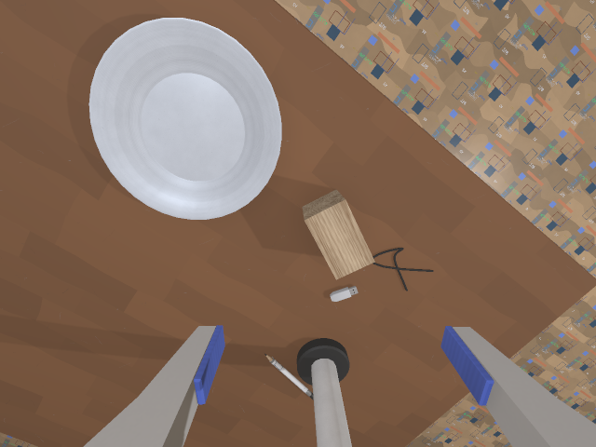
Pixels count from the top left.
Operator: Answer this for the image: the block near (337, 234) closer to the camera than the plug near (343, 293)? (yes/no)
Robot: Yes
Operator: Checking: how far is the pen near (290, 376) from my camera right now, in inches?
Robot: 18.0 inches
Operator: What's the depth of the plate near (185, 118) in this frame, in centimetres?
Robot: 32.9 centimetres
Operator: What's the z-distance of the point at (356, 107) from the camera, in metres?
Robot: 0.334 metres
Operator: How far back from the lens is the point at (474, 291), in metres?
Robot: 0.422 metres
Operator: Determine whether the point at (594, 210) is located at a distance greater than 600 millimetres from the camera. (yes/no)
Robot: Yes
